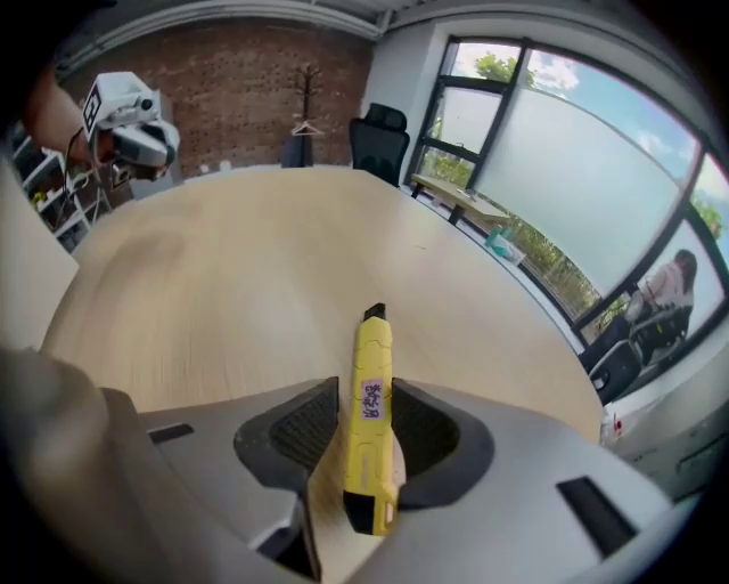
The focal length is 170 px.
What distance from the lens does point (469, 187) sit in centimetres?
165.1

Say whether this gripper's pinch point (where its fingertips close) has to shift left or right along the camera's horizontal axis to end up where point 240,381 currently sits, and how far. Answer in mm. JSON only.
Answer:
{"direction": "left", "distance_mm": 94}

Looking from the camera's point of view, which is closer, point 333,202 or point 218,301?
point 218,301

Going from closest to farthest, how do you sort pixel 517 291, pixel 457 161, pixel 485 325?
pixel 485 325 < pixel 517 291 < pixel 457 161

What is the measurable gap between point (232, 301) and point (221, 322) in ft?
0.090

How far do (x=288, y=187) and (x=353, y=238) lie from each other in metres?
0.294

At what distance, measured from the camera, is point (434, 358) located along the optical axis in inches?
6.86

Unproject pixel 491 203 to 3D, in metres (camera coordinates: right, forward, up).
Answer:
(1.499, 1.552, 1.056)

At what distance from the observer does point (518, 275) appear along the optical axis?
4.699ft

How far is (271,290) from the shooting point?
0.189 metres

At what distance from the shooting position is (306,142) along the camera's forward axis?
2093 mm

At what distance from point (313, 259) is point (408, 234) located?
21.3 centimetres

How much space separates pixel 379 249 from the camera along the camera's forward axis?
0.938 ft

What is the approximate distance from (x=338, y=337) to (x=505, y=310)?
293mm

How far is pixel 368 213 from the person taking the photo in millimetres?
372

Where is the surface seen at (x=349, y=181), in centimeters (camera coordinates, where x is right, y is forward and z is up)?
(-3.5, 52.2, 38.6)

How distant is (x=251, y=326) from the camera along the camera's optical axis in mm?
156

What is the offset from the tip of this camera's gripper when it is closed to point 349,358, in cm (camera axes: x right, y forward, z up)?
(-0.3, 5.0, -0.5)

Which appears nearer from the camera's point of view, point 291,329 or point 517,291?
point 291,329

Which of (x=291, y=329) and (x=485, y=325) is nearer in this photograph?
(x=291, y=329)

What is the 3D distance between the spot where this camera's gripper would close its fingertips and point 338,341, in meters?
0.062

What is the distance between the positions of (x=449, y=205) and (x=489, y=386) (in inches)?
102.55

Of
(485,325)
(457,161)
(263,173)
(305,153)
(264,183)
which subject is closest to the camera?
(485,325)

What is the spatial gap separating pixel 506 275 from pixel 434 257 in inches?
8.30

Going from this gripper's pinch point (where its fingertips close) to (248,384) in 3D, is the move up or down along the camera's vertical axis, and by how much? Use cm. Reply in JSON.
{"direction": "down", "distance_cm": 2.1}

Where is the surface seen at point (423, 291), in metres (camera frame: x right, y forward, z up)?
(0.091, 0.240, 0.007)

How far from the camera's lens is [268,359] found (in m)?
0.140
